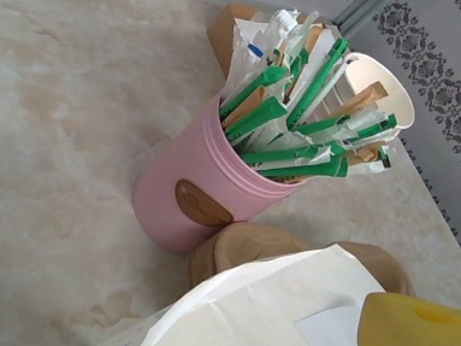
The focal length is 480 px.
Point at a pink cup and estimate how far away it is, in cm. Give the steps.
Pixel: (199, 187)
Opposite edges: (166, 148), (236, 221)
Apparent size = √((236 − 166)² + (221 − 148)²) = 101 px
Actual size ≈ 9.0 cm
Distance from the camera = focal length × actual size / apparent size = 480 × 9.0 / 101 = 42.8 cm
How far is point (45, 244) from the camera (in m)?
0.410
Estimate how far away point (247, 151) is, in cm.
36.9
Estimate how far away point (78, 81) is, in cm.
52.6
